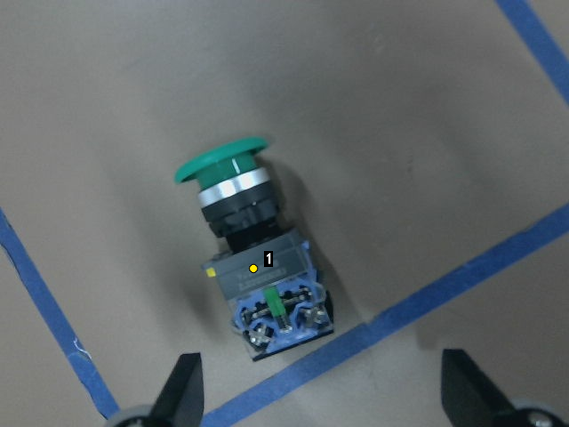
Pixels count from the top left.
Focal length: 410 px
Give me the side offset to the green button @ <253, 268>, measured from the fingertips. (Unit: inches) left by 1.0 inches
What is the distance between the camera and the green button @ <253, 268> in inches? 6.4 inches
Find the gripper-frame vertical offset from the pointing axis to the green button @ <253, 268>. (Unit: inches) up by 1.4 inches
